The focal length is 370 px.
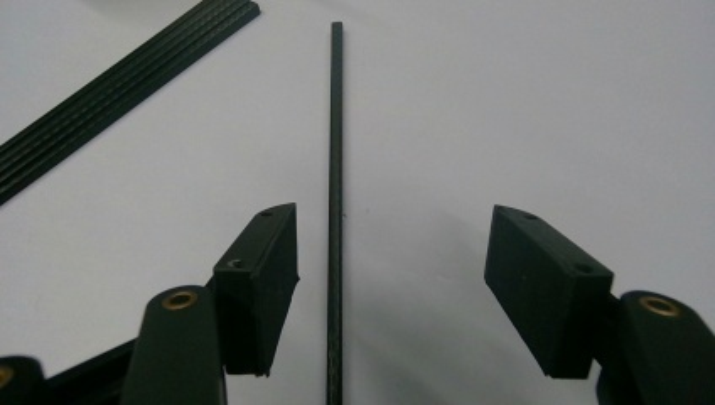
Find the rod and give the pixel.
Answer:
[334, 169]

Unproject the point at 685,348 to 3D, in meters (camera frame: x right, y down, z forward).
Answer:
(0.049, 0.022, 0.054)

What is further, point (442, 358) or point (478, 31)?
point (478, 31)

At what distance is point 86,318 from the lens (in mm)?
132

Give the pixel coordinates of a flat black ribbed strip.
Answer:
[108, 102]

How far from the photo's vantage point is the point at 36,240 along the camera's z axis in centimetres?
14.8

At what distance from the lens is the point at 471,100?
173mm

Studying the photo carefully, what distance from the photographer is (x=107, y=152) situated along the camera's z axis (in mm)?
168

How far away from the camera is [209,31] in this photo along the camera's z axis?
0.659 feet

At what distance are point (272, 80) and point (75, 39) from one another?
12.6 cm

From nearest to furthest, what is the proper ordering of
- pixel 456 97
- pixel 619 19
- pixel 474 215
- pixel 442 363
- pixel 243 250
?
pixel 243 250 → pixel 442 363 → pixel 474 215 → pixel 456 97 → pixel 619 19

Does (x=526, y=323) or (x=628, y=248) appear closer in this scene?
(x=526, y=323)

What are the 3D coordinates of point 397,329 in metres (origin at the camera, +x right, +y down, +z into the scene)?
(0.014, 0.044, 0.125)

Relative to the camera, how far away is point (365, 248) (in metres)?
0.140

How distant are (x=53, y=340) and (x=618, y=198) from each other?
8.57 inches

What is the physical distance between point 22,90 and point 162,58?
0.246 ft

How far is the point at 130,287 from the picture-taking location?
0.137 m

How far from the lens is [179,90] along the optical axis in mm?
186

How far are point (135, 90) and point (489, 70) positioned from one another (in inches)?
6.94
